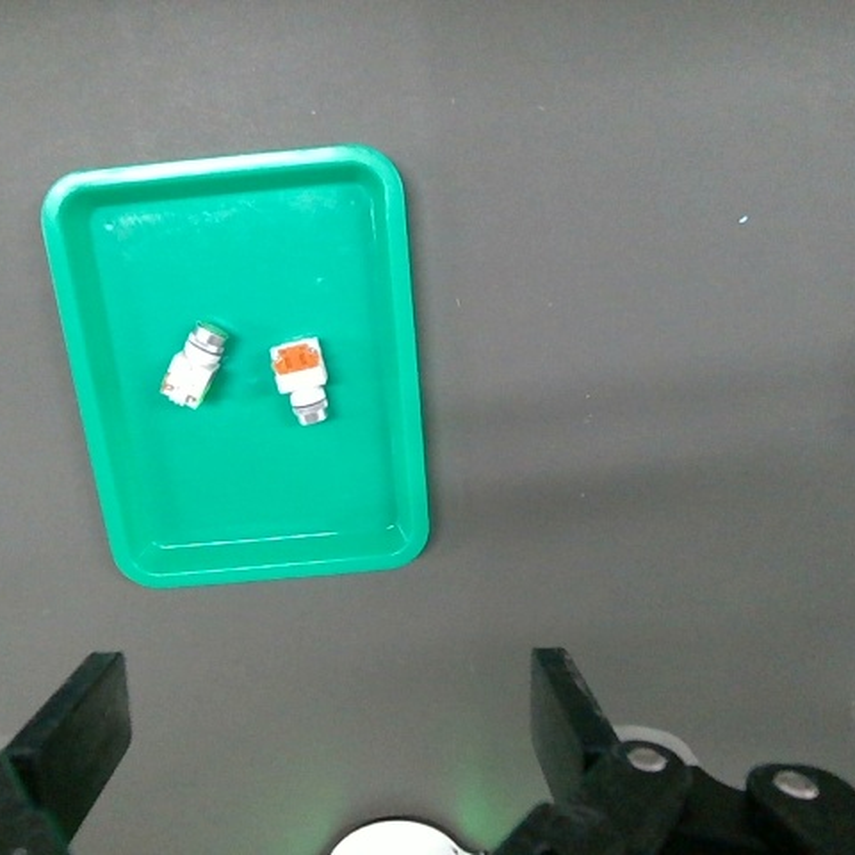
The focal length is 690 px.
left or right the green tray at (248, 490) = left
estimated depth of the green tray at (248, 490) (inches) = 23.0
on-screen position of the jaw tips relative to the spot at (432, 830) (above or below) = above
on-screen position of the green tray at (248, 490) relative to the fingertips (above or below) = above
